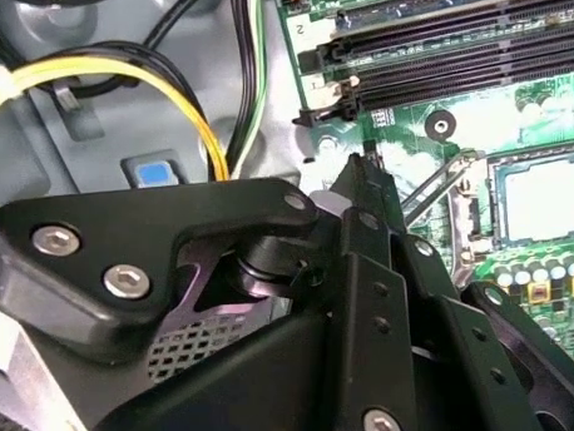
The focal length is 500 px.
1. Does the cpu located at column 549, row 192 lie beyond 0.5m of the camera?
No.
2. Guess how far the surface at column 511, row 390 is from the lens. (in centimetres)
Approx. 8cm.
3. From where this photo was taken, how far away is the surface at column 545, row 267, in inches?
Approx. 8in.
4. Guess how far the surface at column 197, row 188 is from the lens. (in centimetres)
Approx. 10cm.
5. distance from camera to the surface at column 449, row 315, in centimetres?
Approx. 10cm.
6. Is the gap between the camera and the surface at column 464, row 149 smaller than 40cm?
Yes.
